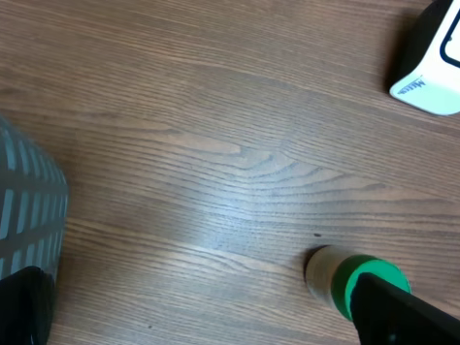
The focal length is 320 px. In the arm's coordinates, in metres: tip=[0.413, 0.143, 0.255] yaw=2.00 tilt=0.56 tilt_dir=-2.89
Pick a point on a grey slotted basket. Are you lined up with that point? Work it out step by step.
Grey slotted basket: at (29, 219)
Where the gripper would land: (171, 228)
Error right in the image ~ -0.100 m
Error up in the image ~ 0.014 m
Image right, in the arm's axes = (cos(yaw), sin(yaw)) = (cos(2.00), sin(2.00)) = (-0.416, 0.909)
Image up, in the arm's axes = (-sin(yaw), cos(yaw)) = (-0.909, -0.416)
Move = error right * image right + error up * image up = -0.100 * (-0.416, 0.909) + 0.014 * (-0.909, -0.416) = (0.029, -0.097) m
Goal = tip + move = (0.413, 0.143) + (0.029, -0.097) = (0.442, 0.046) m
Length of the move = sqrt(0.029**2 + (-0.097)**2) = 0.101 m
Lined up (within 0.02 m)? 0.101 >= 0.02, so no
